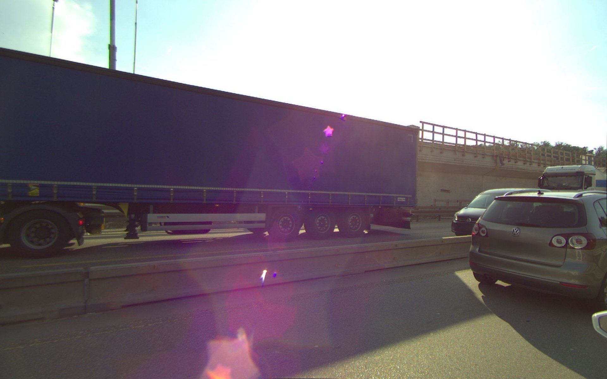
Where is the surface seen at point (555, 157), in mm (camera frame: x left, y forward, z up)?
(-26373, 32852, 3474)

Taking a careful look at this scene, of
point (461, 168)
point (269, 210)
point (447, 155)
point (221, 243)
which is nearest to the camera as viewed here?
point (221, 243)

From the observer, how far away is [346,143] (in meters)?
10.3

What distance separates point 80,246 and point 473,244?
8192 mm

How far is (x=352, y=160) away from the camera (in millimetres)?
10479

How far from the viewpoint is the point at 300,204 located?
9916 mm

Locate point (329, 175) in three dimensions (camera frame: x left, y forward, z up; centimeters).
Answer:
(-76, 1001, 50)

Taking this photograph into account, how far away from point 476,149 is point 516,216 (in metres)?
25.1

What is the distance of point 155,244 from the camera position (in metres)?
7.76

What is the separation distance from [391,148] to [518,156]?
81.0 feet

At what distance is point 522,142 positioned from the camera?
96.4 feet

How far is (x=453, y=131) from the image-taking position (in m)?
24.2

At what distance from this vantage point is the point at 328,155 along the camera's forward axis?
32.8 feet

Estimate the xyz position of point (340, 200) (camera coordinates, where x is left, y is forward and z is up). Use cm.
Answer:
(-115, 1030, -28)

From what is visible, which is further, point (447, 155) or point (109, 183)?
point (447, 155)

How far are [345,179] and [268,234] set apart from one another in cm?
309

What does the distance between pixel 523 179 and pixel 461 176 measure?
10433 millimetres

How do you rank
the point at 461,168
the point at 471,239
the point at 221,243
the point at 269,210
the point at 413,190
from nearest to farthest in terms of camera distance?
the point at 471,239 < the point at 221,243 < the point at 269,210 < the point at 413,190 < the point at 461,168

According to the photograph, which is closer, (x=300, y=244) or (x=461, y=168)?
(x=300, y=244)

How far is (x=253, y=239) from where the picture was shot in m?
9.13

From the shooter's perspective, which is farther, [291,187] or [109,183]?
[291,187]

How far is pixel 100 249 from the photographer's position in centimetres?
719

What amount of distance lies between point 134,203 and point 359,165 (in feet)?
22.6
